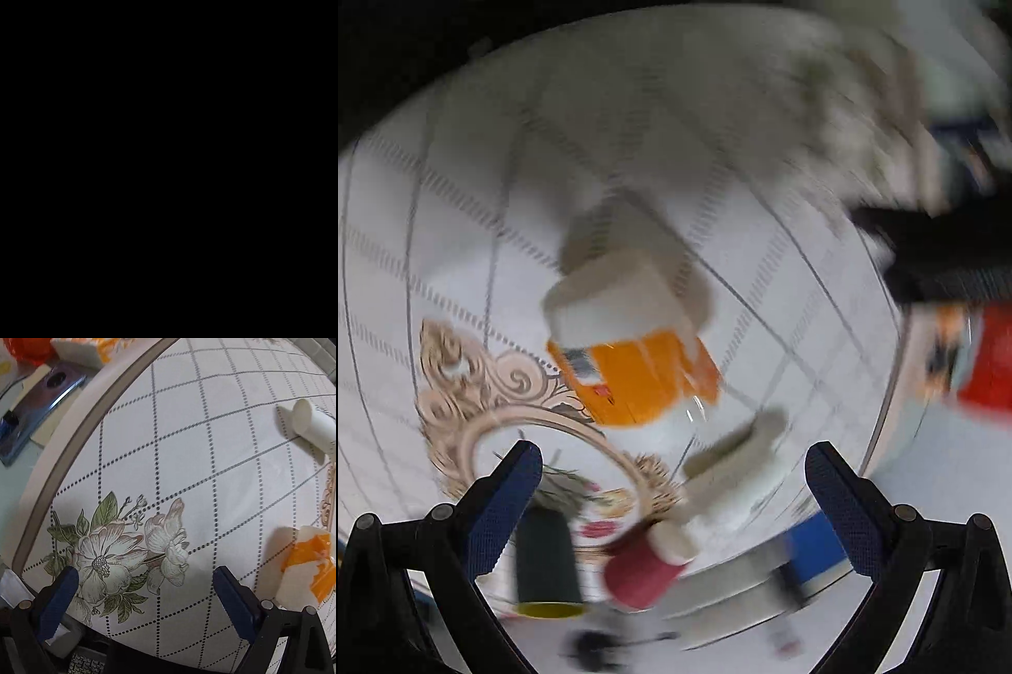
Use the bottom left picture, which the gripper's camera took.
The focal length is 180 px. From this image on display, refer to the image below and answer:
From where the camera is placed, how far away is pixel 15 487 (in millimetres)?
162

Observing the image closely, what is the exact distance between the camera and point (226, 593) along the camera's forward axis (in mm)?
92

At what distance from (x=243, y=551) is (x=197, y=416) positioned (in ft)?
0.517

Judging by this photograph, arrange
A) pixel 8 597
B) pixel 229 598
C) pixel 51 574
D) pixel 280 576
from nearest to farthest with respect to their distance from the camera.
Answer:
pixel 229 598 → pixel 51 574 → pixel 280 576 → pixel 8 597

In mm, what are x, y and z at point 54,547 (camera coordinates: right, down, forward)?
(-125, 45, 163)

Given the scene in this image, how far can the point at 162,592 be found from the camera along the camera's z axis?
171mm

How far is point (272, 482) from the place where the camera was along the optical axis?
0.609 ft

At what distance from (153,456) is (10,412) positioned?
21.3cm

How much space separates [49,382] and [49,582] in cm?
26.6

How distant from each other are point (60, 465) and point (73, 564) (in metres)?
0.112

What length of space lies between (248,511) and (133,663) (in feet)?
0.812

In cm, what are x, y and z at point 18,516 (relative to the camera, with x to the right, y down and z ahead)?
(-18.2, 1.0, 15.9)

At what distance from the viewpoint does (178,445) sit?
0.178m

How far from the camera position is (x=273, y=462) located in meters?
0.187

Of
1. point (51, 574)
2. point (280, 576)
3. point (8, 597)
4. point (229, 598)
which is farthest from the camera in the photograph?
point (8, 597)

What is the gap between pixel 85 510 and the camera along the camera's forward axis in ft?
0.550

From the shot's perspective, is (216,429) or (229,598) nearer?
(229,598)

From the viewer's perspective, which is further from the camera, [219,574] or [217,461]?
[217,461]

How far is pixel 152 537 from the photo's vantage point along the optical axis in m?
0.171

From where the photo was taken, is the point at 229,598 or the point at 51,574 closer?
the point at 229,598

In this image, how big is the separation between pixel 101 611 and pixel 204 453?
20.7 cm

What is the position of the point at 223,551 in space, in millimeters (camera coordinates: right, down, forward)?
(60, 47, 178)

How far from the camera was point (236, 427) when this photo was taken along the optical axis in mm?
184
